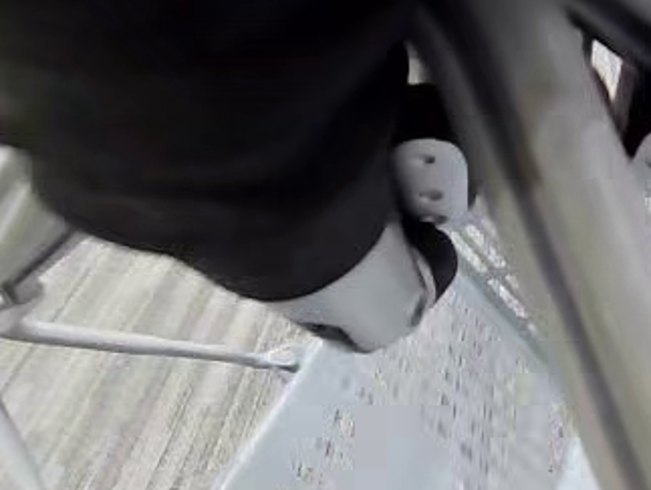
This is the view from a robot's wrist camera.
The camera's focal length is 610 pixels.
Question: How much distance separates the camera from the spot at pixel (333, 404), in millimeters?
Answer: Approximately 285mm

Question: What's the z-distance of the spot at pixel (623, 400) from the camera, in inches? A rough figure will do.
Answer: Approximately 2in

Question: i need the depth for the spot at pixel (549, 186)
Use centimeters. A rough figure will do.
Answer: Approximately 6cm

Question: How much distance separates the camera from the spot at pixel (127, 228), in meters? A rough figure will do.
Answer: Approximately 0.08m

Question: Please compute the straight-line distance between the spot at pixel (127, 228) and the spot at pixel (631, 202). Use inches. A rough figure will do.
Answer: Approximately 2in

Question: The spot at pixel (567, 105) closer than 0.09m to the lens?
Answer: Yes

